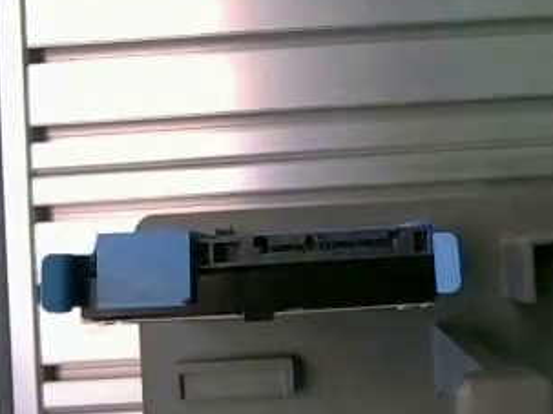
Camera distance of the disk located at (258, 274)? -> approx. 20.4 centimetres
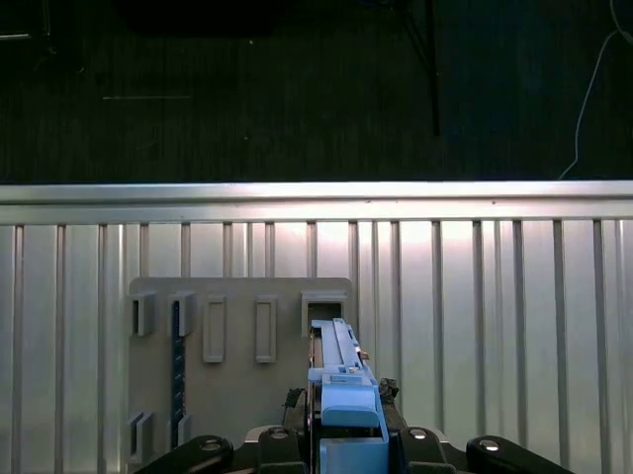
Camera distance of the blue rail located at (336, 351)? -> approx. 19.8 centimetres
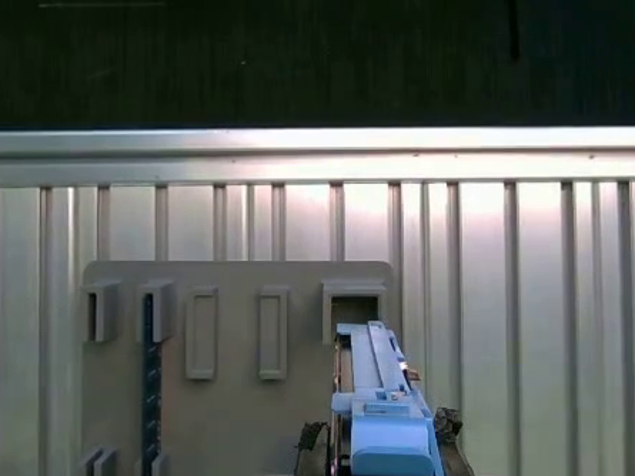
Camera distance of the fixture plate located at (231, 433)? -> approx. 38.1 centimetres
